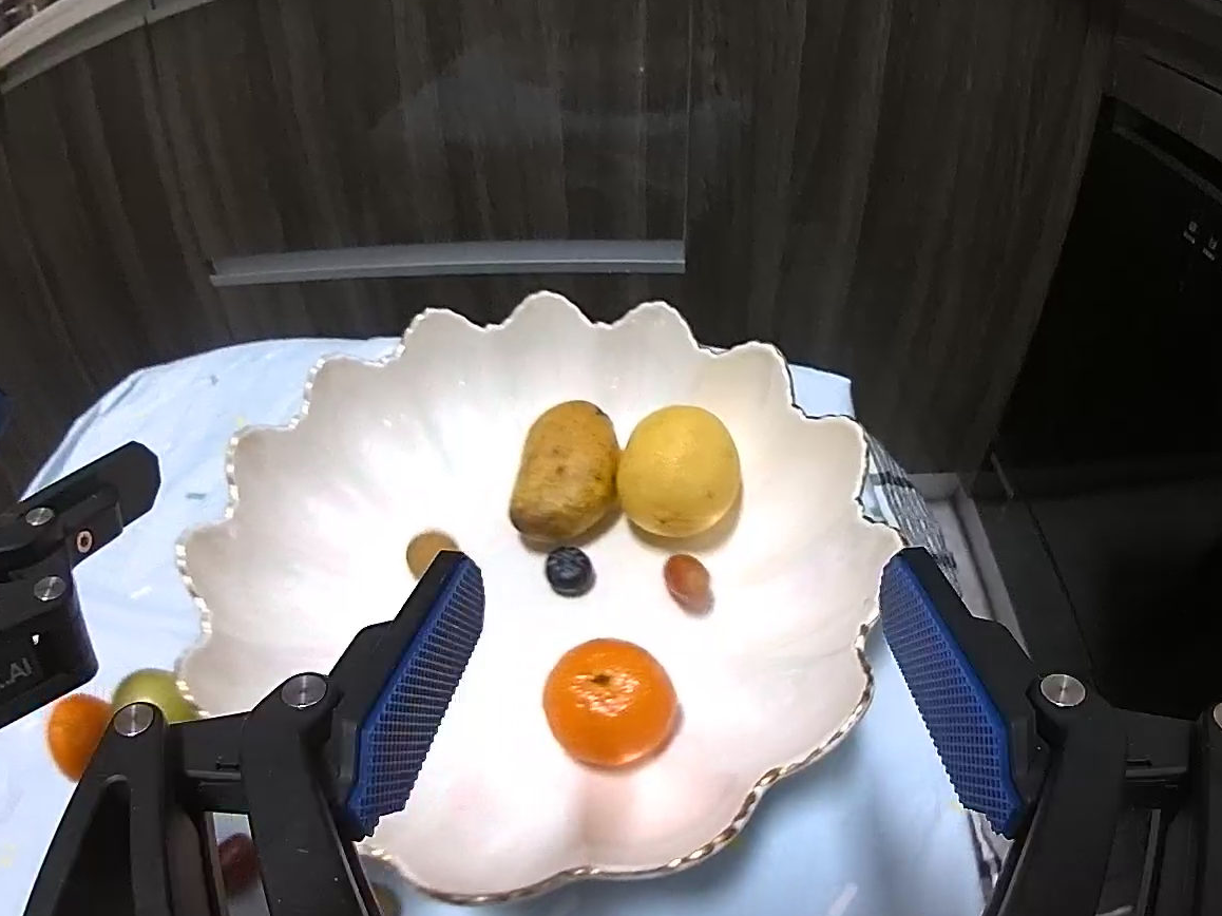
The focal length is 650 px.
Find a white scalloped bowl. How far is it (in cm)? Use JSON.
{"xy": [393, 449], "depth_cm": 30.8}
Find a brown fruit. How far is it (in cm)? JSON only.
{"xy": [685, 577], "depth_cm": 26.3}
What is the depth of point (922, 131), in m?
0.563
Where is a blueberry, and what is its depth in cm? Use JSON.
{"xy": [568, 563], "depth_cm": 26.7}
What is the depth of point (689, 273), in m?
0.665
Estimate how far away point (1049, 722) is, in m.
0.064
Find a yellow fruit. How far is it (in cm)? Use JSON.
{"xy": [680, 468], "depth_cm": 26.6}
